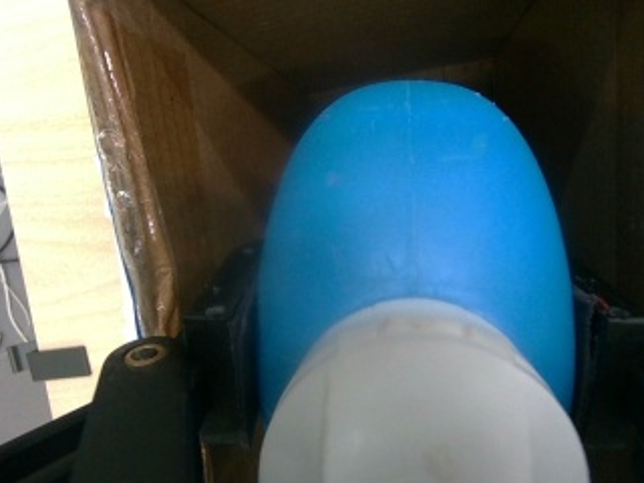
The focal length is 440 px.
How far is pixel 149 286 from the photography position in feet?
0.226

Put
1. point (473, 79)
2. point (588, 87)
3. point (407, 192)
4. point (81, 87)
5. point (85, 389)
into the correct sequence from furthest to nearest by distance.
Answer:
1. point (85, 389)
2. point (81, 87)
3. point (473, 79)
4. point (588, 87)
5. point (407, 192)

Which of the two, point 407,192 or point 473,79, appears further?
point 473,79

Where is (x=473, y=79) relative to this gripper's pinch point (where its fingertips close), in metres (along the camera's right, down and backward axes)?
(0.055, -0.085, -0.091)

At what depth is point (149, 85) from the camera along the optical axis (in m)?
0.085

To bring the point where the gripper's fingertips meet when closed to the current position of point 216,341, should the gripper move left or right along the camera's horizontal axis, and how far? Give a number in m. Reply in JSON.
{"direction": "left", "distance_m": 0.034}

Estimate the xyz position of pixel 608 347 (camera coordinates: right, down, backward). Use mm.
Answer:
(46, 17, -66)

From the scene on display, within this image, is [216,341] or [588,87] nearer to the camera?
[216,341]

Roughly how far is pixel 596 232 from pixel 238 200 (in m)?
0.075

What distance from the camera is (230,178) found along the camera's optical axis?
0.342 feet

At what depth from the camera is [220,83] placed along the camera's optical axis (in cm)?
11.6

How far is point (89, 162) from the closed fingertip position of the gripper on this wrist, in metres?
0.240

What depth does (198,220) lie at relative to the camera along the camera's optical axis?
0.280ft

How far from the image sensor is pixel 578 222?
8.9cm

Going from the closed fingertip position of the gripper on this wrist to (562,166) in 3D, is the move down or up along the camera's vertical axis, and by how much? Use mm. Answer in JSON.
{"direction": "up", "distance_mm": 25}

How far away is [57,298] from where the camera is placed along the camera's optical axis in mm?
302

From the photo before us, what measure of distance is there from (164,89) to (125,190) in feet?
0.081

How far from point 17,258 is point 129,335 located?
977 millimetres

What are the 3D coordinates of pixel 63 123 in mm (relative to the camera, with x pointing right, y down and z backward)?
(-160, -73, -281)

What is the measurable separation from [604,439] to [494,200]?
0.045 m

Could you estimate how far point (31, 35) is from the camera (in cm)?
27.7

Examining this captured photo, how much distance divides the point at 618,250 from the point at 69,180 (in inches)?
11.91

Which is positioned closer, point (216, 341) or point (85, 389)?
point (216, 341)

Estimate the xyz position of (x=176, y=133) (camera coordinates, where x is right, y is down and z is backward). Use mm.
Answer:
(-30, -22, -92)

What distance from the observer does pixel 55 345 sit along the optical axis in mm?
307

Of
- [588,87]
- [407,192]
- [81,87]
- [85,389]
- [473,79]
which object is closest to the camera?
[407,192]
